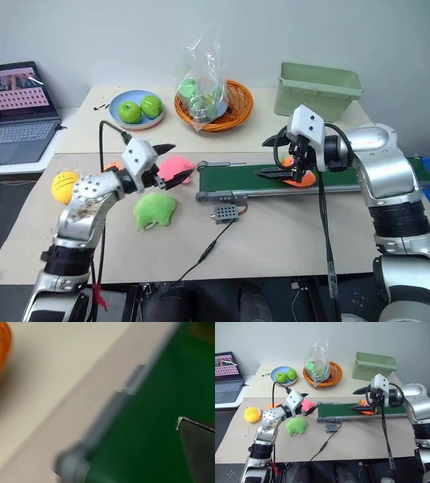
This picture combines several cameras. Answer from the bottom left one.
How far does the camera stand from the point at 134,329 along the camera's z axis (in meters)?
0.454

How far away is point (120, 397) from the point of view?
24.9 cm

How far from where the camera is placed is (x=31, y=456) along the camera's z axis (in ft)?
0.969

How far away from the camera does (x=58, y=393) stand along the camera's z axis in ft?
1.203

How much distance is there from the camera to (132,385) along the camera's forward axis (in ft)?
0.864

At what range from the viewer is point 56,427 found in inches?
12.71

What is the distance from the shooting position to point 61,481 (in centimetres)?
20.2

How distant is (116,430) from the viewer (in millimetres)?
223

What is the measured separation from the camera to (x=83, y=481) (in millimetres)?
200
